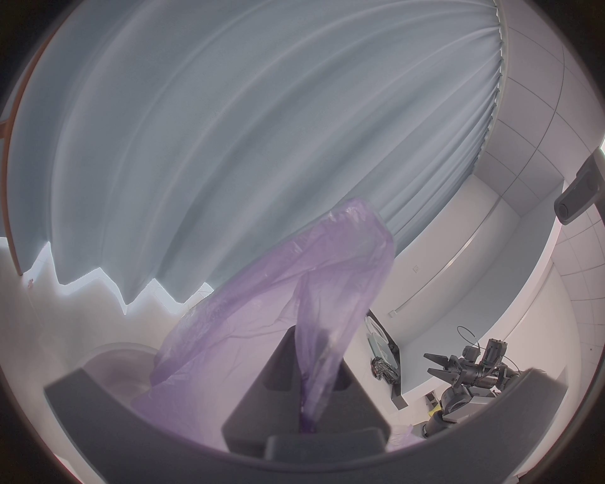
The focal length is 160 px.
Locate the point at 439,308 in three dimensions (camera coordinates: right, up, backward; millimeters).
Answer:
(1776, -864, -1652)

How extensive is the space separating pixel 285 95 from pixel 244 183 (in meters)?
0.209

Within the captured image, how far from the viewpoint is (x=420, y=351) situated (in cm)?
138.7

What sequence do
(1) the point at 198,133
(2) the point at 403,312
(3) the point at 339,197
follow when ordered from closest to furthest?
(1) the point at 198,133 → (3) the point at 339,197 → (2) the point at 403,312

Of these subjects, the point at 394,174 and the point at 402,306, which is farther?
the point at 402,306

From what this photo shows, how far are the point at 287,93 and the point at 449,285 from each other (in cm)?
251.6

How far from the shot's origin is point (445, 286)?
1658mm

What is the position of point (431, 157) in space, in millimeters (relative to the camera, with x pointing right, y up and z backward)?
(689, 454, -672)

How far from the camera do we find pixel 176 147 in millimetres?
176

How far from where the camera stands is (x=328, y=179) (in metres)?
0.454

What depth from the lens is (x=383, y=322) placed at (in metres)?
1.954

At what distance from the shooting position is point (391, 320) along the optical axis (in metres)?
1.914

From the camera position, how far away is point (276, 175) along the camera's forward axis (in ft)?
1.047

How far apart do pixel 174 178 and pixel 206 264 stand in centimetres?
24.5

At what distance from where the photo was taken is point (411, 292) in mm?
1862

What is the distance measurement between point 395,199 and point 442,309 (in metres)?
1.921

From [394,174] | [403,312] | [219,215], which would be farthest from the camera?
[403,312]

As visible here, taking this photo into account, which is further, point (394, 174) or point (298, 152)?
point (394, 174)

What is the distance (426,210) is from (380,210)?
38.30 inches

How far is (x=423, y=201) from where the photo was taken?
109.0 centimetres

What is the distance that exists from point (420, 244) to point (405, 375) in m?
1.592

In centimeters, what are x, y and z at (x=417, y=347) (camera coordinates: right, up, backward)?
(138.3, -126.9, -151.2)
